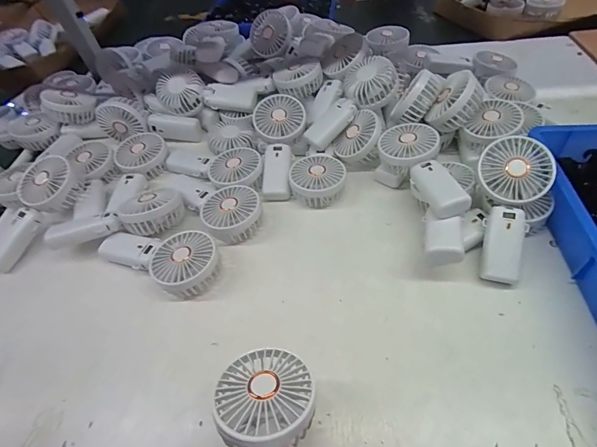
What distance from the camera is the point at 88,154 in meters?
0.637

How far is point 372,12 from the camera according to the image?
4.285 ft

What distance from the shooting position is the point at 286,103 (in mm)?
607

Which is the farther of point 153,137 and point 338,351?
point 153,137

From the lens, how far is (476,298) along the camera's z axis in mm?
422

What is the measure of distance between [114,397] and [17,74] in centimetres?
104.7

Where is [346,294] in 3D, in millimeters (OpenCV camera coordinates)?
(63, 91, 453)

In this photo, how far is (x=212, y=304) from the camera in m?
0.464

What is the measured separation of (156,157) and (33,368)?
35.1cm

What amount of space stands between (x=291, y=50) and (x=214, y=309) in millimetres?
529

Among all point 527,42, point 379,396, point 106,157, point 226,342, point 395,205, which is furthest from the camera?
point 527,42

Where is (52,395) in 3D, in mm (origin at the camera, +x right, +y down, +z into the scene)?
(-278, 196, 413)

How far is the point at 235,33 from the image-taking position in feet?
2.569

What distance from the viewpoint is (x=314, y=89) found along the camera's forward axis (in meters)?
0.635

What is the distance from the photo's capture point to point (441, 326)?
1.346 ft

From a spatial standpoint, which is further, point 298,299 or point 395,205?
point 395,205

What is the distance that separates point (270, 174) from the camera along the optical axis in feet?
1.867

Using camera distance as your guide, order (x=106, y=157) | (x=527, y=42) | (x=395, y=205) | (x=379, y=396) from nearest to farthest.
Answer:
(x=379, y=396)
(x=395, y=205)
(x=106, y=157)
(x=527, y=42)

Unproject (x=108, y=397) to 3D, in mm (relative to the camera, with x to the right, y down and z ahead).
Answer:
(-212, 195, 404)

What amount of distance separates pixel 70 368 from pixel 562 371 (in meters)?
0.558

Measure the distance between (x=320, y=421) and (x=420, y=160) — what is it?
35.4 centimetres

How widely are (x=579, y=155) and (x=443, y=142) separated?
196 millimetres

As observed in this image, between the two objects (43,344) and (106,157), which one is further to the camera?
(106,157)
